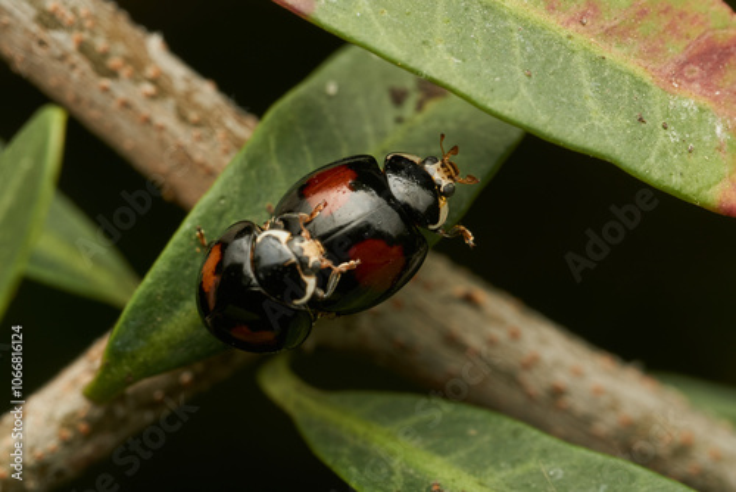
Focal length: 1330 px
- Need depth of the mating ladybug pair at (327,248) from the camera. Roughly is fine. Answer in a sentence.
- From the lens, the mating ladybug pair at (327,248) is about 32 millimetres away.
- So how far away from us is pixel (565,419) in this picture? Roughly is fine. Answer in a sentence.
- Measured from the camera, pixel (565,419) is 39 millimetres away.
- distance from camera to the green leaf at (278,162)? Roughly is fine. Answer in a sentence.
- The camera sees the green leaf at (278,162) at a depth of 33 millimetres.
